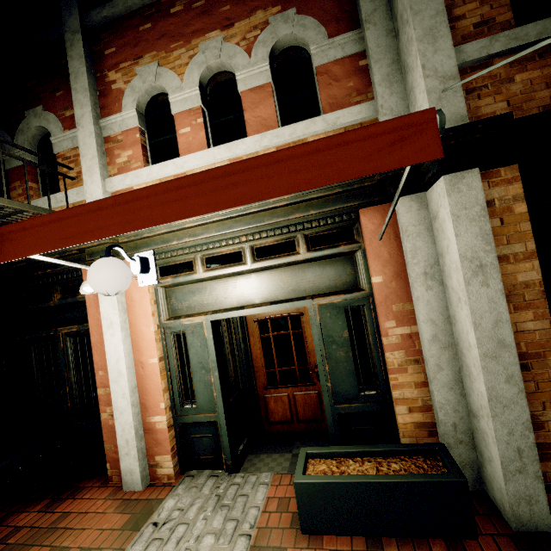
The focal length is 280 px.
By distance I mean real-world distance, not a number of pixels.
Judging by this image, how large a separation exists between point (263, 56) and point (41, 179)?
3.97 metres

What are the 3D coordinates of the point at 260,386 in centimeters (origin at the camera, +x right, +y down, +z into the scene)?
(-26, 191, 476)

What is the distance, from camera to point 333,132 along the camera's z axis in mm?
3307

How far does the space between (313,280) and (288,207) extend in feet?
3.15

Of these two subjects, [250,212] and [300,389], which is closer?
[250,212]

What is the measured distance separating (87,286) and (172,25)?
12.2ft

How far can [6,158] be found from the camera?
4.42m

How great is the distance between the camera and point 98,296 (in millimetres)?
3822

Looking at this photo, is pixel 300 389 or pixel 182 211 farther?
pixel 300 389

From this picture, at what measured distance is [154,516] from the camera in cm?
310

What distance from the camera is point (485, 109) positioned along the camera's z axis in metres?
2.56

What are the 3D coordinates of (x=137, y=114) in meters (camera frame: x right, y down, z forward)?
(-1.95, -2.27, 3.89)

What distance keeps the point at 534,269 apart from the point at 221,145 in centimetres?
357

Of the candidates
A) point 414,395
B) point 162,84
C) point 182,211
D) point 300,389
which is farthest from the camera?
point 300,389

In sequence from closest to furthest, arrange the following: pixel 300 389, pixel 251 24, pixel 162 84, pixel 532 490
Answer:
pixel 532 490
pixel 251 24
pixel 162 84
pixel 300 389

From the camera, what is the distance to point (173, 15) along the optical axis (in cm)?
381

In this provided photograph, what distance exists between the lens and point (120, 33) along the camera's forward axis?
399 centimetres

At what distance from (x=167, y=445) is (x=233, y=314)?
2001mm

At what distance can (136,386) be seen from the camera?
3.83 meters

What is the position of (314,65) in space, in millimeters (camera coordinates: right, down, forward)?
(477, -2550, 3352)

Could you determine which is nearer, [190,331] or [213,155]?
[213,155]

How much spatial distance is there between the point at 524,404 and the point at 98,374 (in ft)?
16.3

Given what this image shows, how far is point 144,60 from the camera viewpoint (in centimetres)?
390
